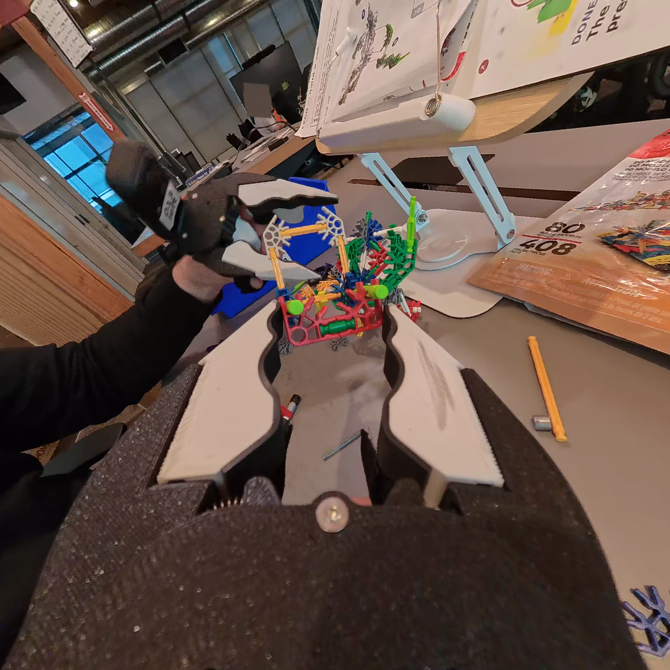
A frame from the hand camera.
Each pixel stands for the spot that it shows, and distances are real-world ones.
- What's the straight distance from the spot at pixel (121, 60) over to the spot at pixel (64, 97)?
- 125.1cm
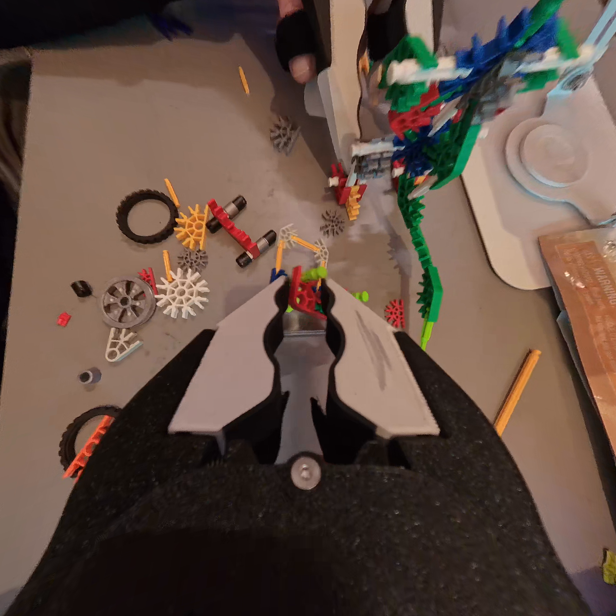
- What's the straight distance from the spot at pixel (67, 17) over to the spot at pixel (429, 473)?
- 39.1cm
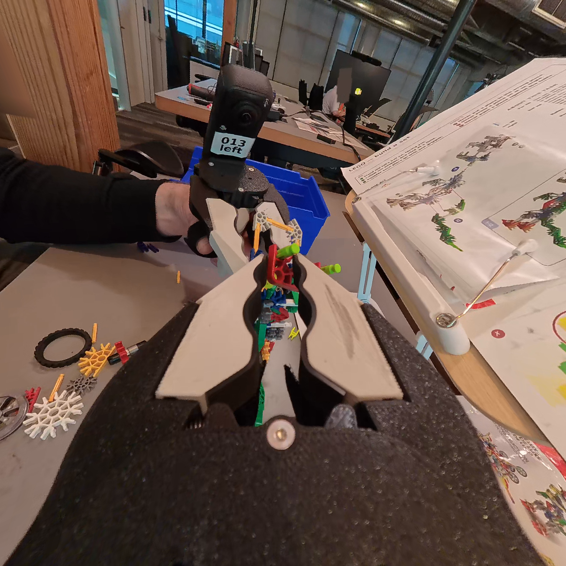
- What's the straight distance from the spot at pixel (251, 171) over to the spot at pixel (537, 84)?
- 35.8cm
